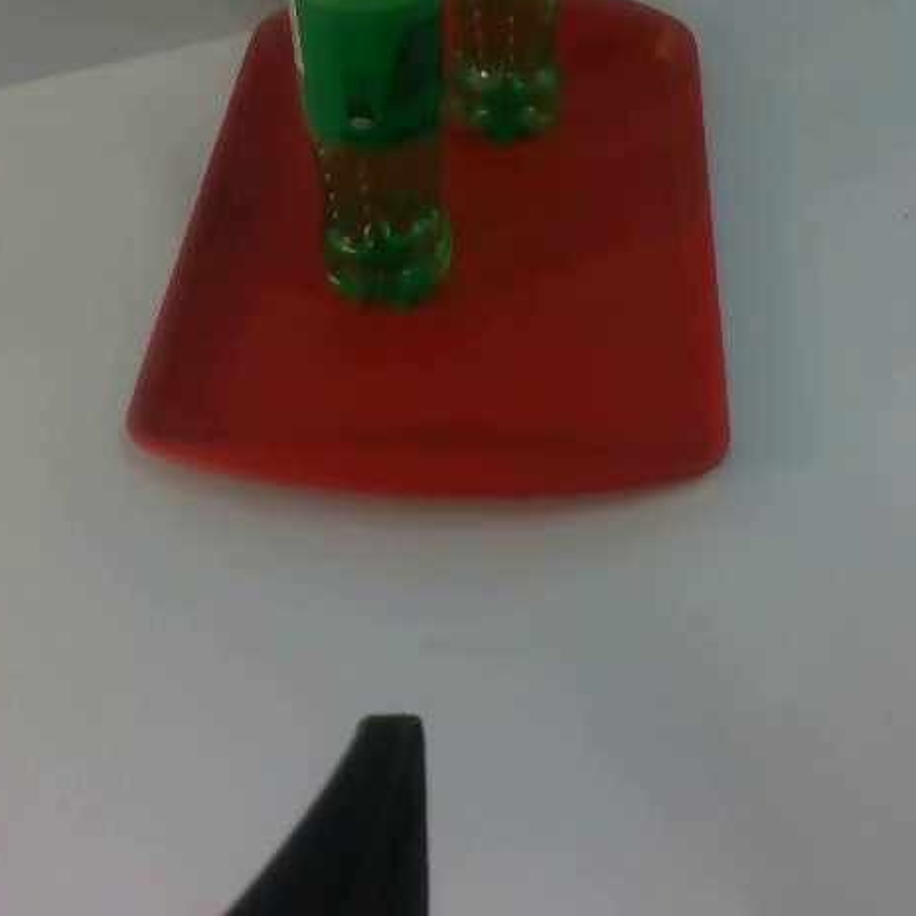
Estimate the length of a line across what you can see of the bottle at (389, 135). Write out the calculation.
True size ~ 5.4 cm
Edges: (313, 139), (441, 134)
Size in pixels = sqrt((441 - 313)**2 + (139 - 134)**2) = 128 px
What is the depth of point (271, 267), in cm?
59.0
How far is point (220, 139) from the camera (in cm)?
63.7
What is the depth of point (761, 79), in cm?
69.6
